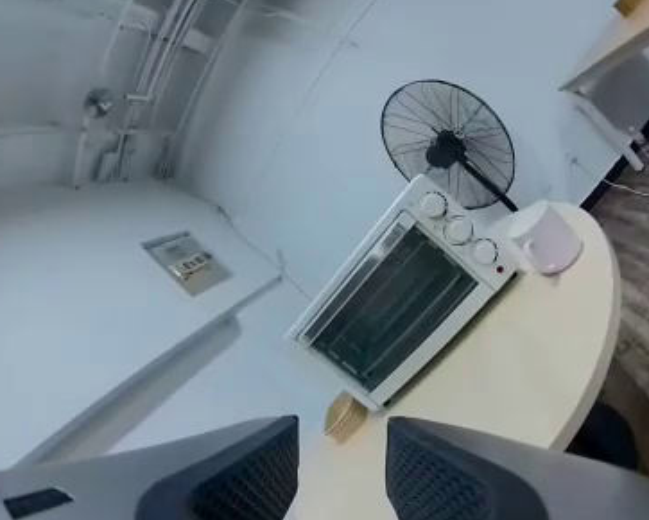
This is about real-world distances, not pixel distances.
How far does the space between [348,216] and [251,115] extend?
1.148 metres

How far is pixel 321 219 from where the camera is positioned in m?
2.062

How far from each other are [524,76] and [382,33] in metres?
0.990

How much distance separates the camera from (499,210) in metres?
1.537

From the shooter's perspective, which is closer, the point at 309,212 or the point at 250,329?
the point at 250,329

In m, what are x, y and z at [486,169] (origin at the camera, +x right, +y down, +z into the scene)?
(0.873, -0.509, 1.302)

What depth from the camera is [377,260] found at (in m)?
0.483

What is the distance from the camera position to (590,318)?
0.735 ft

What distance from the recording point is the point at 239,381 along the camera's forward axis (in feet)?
4.595

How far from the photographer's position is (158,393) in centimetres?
109.5

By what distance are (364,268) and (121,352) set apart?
121.8cm

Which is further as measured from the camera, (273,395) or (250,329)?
(250,329)

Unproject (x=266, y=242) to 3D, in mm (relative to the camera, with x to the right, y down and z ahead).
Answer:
(-497, -147, 2289)

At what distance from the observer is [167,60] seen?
1680 mm

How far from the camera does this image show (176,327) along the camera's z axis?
1.328m

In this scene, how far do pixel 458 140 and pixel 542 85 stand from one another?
0.885 meters

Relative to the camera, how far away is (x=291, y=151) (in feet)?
6.633

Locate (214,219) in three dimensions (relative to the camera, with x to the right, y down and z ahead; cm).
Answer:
(-96.2, -35.9, 229.0)

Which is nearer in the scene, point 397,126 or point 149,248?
point 397,126

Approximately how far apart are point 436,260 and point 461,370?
19.7cm

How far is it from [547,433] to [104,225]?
2191mm

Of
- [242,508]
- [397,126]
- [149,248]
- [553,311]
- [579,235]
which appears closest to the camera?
[242,508]

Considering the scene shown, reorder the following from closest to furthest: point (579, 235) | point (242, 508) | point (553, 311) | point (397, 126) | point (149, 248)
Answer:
point (242, 508)
point (553, 311)
point (579, 235)
point (397, 126)
point (149, 248)
